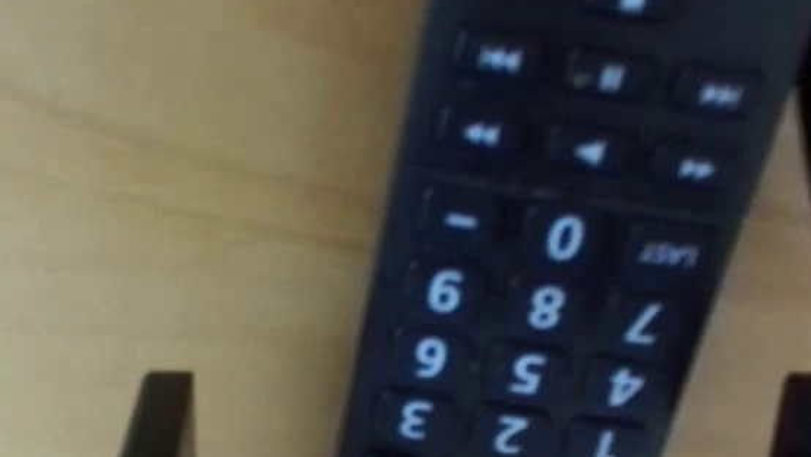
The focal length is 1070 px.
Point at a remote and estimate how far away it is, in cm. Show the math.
Location: (555, 273)
Opposite edges: (394, 164), (738, 233)
Size in the image = √((738 − 394)² + (233 − 164)²) = 351 px
True size ≈ 4.8 cm
Distance = focal length × true size ÷ size in the image = 1070 × 4.8 ÷ 351 = 14.6 cm
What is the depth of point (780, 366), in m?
0.185
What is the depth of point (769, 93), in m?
0.140
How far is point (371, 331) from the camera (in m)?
0.156
